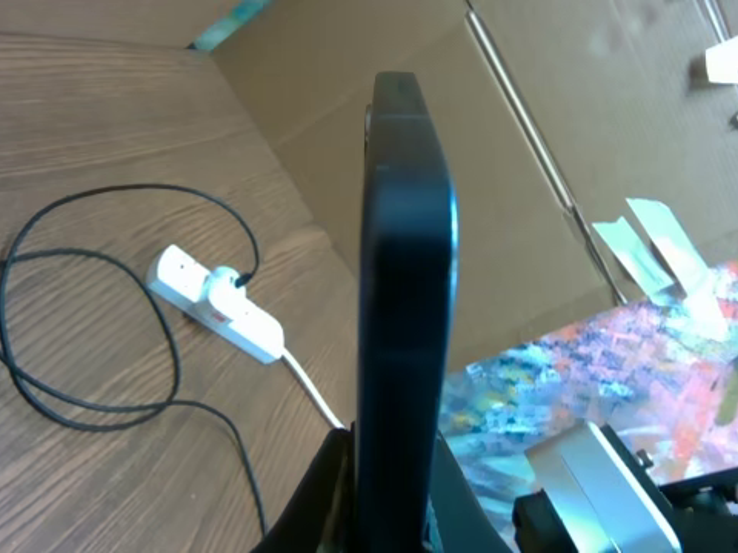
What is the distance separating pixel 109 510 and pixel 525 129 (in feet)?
2.732

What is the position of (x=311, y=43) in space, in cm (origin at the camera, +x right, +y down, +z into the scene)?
(-10.5, -42.6, 91.2)

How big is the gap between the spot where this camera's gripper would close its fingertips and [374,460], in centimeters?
3.6

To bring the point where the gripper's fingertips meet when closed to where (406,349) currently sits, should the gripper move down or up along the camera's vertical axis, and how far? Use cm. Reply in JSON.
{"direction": "up", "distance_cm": 2.6}

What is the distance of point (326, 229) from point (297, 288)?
0.225 metres

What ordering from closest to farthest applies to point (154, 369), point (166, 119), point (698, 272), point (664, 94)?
point (154, 369)
point (166, 119)
point (664, 94)
point (698, 272)

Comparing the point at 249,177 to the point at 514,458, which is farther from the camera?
the point at 514,458

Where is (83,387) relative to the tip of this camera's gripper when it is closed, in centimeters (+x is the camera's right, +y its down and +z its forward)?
(-25.6, 6.7, 35.1)

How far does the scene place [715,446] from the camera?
3.477 ft

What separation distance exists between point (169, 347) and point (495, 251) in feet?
2.139

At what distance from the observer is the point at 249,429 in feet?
1.968

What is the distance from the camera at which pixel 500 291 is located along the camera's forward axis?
1011 millimetres

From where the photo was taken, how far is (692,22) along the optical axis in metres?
0.798

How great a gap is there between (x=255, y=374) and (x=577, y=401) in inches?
29.72

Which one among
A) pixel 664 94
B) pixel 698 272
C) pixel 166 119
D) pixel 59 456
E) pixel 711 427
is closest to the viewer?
pixel 59 456

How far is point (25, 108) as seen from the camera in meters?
0.529

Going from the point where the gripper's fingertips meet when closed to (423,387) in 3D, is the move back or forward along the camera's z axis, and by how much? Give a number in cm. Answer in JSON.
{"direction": "back", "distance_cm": 3.8}

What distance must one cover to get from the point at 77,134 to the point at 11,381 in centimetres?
31.2

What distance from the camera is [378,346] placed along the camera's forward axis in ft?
0.181

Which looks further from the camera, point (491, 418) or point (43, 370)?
point (491, 418)

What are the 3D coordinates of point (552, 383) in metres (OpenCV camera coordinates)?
(0.398, 0.232, 1.083)

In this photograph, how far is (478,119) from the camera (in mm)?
905

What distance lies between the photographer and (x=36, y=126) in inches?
20.86

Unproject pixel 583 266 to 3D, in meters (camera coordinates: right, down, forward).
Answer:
(0.413, -0.019, 0.963)

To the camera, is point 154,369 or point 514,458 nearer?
point 154,369

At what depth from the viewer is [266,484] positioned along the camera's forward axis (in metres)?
0.585

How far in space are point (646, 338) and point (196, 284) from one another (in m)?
0.882
